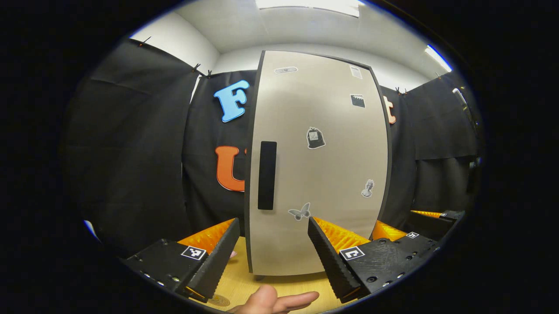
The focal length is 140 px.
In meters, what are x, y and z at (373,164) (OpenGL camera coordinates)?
(0.225, -0.017, -0.275)

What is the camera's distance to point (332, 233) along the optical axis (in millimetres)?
105

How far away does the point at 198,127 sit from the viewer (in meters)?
0.822

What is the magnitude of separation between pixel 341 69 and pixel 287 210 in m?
0.460

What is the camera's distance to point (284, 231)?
0.284m

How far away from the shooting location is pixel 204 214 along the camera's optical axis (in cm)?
78.9

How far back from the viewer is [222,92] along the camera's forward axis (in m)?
0.851

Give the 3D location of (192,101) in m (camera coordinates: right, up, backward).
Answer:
(-0.660, 0.491, -0.821)

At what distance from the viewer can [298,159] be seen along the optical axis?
0.949ft

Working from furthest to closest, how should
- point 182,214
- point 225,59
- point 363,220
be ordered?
point 225,59, point 182,214, point 363,220

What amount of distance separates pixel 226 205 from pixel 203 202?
0.595 ft

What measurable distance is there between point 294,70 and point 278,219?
16.89 inches

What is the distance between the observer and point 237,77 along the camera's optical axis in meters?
0.863

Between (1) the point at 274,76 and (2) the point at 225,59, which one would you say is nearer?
(1) the point at 274,76

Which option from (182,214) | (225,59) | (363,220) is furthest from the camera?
(225,59)

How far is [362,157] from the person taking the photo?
27.8 cm

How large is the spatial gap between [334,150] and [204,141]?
0.829 metres

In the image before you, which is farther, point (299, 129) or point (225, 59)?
point (225, 59)

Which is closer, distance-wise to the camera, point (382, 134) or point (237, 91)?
point (382, 134)

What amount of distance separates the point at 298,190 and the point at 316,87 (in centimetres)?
28.7

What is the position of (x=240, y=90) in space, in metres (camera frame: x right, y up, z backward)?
(-0.276, 0.545, -0.848)

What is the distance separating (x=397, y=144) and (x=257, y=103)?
0.919 meters

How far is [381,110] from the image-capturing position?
0.918 feet
